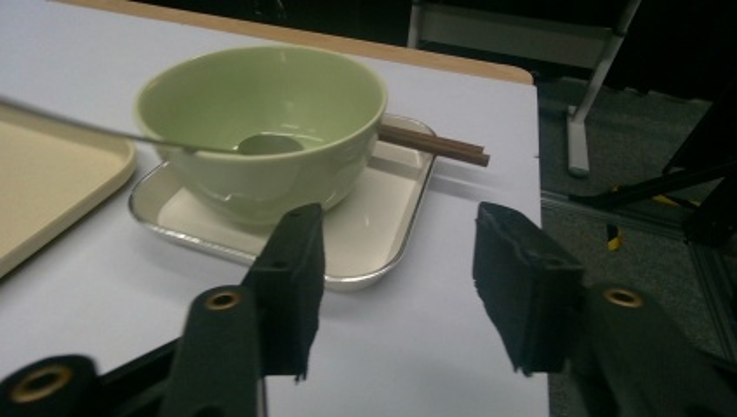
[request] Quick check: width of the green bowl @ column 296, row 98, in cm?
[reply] around 9.9 cm
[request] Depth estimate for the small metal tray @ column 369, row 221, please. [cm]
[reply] around 22.0 cm
